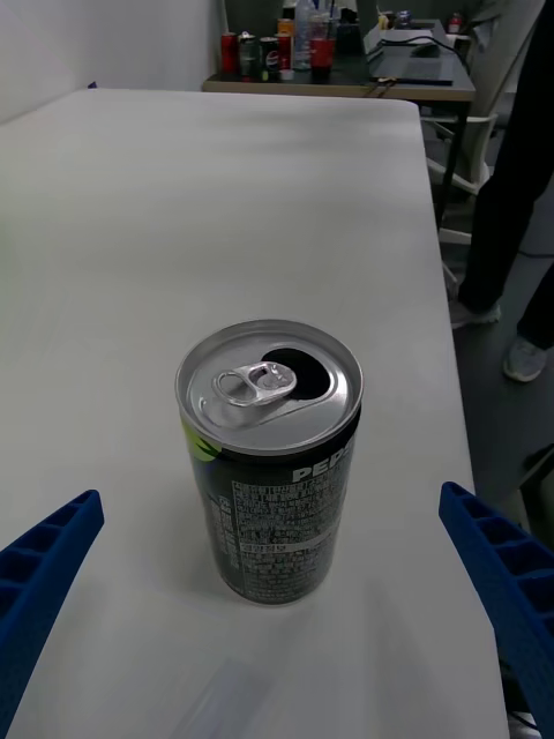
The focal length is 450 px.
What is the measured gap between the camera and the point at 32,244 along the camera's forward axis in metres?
0.401

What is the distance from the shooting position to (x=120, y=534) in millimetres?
203

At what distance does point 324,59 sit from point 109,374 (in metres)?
1.523

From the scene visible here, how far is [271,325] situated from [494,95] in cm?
179.4

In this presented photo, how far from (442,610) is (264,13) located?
67.84 inches

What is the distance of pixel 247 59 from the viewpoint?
138.8 cm

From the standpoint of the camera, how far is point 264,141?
1.961 ft

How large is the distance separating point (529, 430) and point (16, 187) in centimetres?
127.3

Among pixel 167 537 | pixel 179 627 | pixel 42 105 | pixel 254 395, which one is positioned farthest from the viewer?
pixel 42 105

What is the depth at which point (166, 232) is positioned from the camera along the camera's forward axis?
416 mm

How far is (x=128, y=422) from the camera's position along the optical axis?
0.251 meters

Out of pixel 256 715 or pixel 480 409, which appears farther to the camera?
pixel 480 409

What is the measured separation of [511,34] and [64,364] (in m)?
1.898

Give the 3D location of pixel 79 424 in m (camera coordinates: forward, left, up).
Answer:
(0.251, 0.109, -0.029)

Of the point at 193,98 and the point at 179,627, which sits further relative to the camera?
the point at 193,98

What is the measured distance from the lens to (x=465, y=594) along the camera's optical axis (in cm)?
18.1

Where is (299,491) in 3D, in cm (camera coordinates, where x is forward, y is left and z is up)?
(12.2, -0.7, -3.2)

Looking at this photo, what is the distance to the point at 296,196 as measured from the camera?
0.466 m

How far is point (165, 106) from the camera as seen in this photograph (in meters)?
0.730

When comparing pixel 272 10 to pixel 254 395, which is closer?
pixel 254 395

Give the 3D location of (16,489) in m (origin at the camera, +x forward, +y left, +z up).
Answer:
(0.222, 0.127, -0.058)

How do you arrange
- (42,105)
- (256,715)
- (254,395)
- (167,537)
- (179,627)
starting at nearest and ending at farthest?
(254,395)
(256,715)
(179,627)
(167,537)
(42,105)

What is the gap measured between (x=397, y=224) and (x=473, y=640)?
0.348 m
